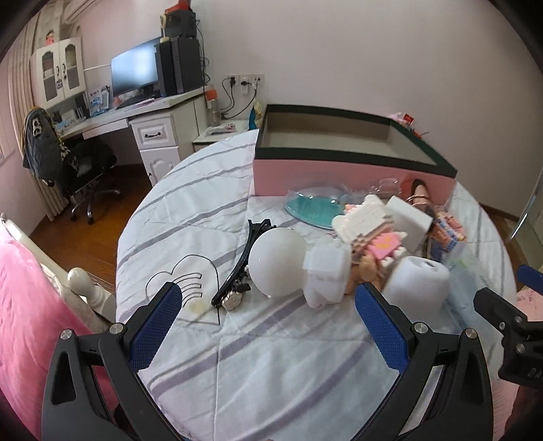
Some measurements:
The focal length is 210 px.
the white globe near (276, 263) depth value (mm): 125
Distance (the white globe near (276, 263), the spot at (211, 116)) (mm): 1387
measured depth of the black hair clip near (238, 274) (mm): 151
camera depth of the white cylinder near (415, 283) (mm): 100
the spot at (302, 323) distance from viewpoint (mm): 129
